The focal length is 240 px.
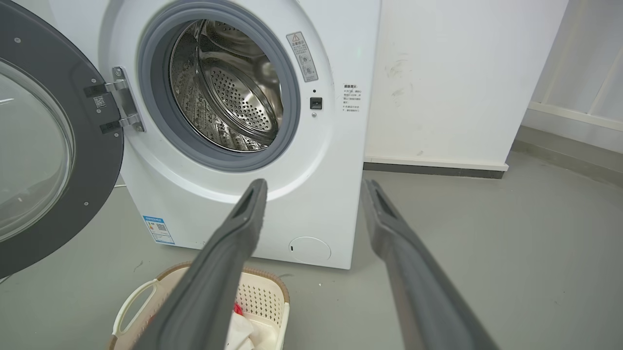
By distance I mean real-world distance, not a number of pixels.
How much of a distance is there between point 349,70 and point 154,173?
20.60 inches

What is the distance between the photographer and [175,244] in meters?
0.74

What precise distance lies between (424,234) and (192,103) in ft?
2.90

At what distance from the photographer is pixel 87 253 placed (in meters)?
0.77

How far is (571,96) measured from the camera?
3.990ft

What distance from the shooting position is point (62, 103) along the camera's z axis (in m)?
0.41

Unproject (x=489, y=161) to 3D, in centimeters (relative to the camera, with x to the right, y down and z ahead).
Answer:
(79.5, -4.6, 103.9)

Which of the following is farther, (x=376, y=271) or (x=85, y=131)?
(x=376, y=271)

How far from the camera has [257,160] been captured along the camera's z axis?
54.2 centimetres

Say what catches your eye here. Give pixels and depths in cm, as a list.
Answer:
- door (44,146): 40.1 cm

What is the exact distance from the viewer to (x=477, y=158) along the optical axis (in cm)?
104.1

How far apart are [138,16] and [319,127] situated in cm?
38.9

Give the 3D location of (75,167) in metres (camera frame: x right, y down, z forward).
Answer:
(-0.444, -0.009, 0.444)

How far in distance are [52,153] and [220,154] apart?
11.79 inches

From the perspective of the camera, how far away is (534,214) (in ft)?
2.85

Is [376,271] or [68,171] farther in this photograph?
[376,271]

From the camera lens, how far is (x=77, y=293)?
2.115 ft

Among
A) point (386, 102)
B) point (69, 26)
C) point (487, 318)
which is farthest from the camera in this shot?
point (386, 102)
